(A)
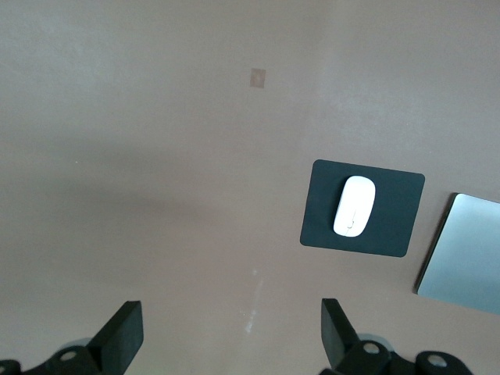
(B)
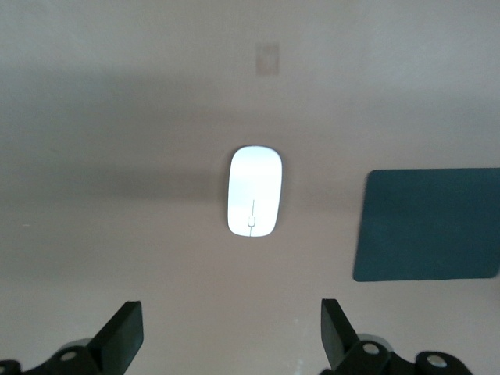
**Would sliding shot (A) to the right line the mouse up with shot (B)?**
No.

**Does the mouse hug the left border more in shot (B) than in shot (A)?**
Yes.

